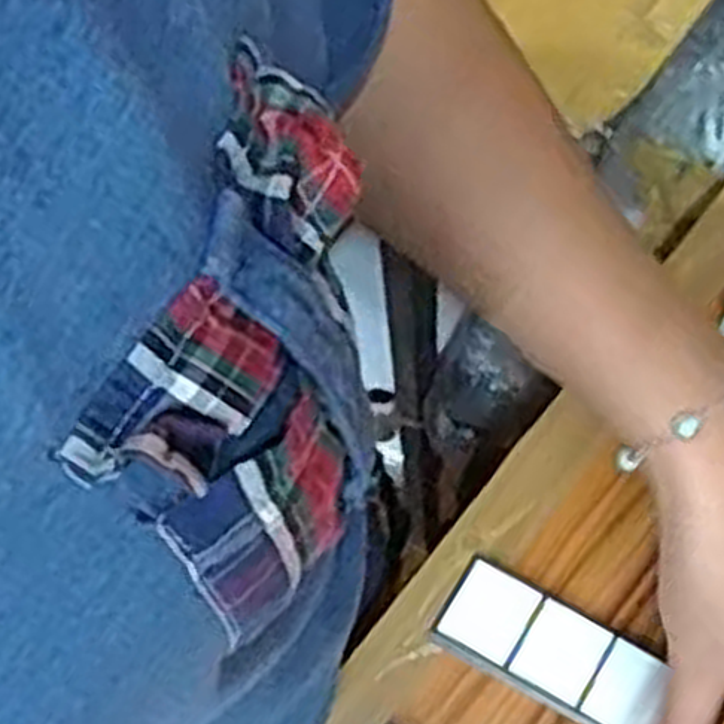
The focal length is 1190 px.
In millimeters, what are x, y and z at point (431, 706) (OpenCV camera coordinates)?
(28, 141, 474)

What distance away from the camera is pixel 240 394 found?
198 mm

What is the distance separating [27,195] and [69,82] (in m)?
0.017

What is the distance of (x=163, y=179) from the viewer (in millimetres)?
189

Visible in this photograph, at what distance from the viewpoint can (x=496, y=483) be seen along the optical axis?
1.617 feet

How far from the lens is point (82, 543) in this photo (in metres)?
0.198

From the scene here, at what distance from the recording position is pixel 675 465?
0.351m

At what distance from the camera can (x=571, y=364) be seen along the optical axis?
36.6 cm

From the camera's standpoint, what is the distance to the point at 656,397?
0.352 metres

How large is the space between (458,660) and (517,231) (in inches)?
7.80

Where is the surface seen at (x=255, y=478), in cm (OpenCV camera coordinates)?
(-1.8, 2.1, 20.9)

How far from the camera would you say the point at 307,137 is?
0.213 metres

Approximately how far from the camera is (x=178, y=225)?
0.630ft

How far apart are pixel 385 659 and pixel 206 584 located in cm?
27.8

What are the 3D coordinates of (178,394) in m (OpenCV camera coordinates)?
(-0.029, 0.006, 0.195)
